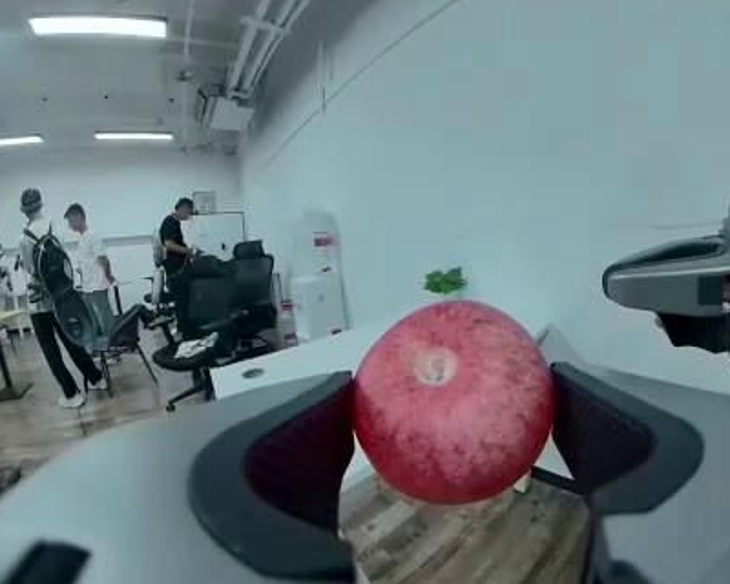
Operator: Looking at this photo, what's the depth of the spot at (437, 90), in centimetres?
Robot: Roughly 99.8 cm from the viewpoint.
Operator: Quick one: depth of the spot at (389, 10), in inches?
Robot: Close to 44.8 in.
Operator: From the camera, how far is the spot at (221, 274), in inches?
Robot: That's 86.7 in.
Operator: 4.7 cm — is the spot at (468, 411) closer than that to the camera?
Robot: No
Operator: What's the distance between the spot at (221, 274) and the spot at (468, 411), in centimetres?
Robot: About 242.5 cm, straight-line.
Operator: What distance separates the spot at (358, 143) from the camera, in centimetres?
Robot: It's 159.6 cm away.
